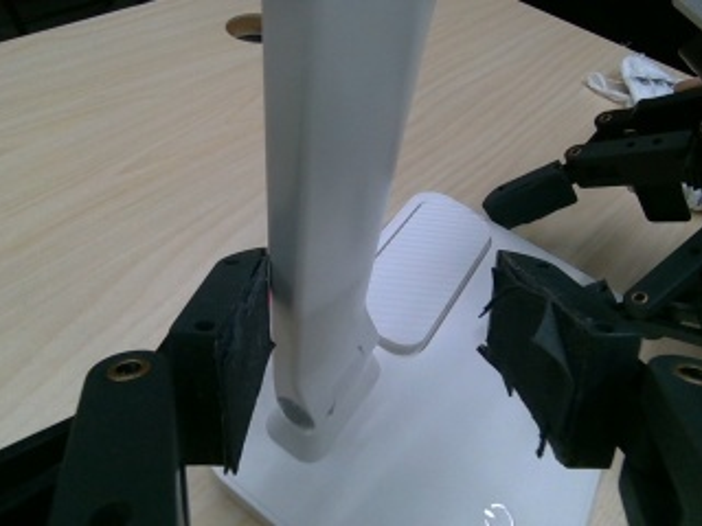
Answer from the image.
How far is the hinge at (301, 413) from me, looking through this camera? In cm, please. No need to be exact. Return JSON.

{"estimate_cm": 15}

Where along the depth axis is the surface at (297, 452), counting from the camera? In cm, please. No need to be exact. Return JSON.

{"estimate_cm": 17}

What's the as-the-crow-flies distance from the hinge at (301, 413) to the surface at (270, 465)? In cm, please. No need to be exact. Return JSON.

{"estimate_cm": 3}

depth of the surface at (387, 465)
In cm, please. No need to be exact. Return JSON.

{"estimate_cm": 17}

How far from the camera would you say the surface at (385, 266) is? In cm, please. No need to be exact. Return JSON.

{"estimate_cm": 21}

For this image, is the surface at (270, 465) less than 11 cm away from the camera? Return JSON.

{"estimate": false}

